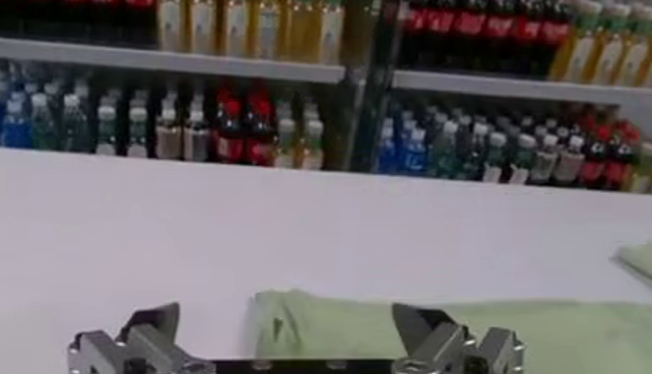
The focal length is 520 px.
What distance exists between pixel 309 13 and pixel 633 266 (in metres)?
0.89

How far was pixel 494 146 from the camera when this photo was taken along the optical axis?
1.41 m

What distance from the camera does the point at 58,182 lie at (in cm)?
43.4

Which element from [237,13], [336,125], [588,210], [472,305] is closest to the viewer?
[472,305]

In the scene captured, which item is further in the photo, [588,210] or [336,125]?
[336,125]

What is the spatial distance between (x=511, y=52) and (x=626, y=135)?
16.78 inches

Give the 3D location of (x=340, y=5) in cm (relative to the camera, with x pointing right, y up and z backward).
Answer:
(3.0, 41.1, -118.5)

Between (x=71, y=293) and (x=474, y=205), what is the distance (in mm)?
376

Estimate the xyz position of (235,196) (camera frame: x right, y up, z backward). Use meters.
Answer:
(-0.083, -0.009, -0.465)

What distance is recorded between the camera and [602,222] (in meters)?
0.54

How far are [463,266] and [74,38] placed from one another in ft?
3.29

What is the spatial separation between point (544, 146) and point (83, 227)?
50.49 inches

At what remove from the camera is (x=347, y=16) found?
3.951 ft

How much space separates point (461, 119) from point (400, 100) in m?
0.19

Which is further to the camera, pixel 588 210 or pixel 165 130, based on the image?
pixel 165 130

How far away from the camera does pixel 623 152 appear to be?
1463 millimetres

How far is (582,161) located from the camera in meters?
1.45

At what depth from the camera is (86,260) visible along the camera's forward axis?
35.1cm

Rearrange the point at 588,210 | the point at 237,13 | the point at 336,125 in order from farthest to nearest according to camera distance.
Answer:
the point at 336,125
the point at 237,13
the point at 588,210

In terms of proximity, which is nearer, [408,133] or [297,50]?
[297,50]

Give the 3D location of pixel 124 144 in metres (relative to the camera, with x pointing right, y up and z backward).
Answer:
(-0.496, 0.104, -1.220)

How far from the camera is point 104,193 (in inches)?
17.01

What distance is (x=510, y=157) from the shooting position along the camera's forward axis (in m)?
1.44
